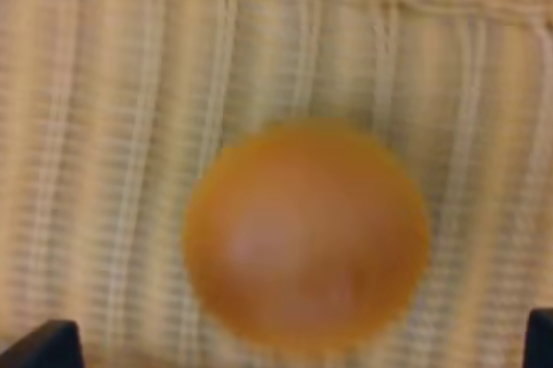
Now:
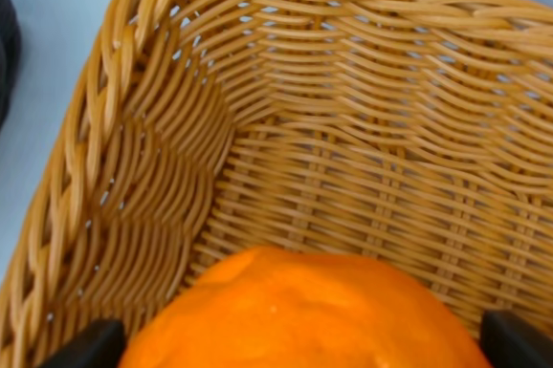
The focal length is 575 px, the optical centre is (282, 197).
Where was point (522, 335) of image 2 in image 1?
on the gripper
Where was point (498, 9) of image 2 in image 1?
out of view
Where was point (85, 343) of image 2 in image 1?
on the gripper
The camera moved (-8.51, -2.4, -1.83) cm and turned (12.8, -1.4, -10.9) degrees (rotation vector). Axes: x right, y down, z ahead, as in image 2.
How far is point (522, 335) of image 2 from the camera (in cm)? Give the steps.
In image 1: it moves with the camera, so can't triangulate
Estimated depth: about 11.2 cm
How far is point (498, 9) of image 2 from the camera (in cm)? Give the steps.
In image 1: out of view, so can't triangulate
Estimated depth: about 15.1 cm
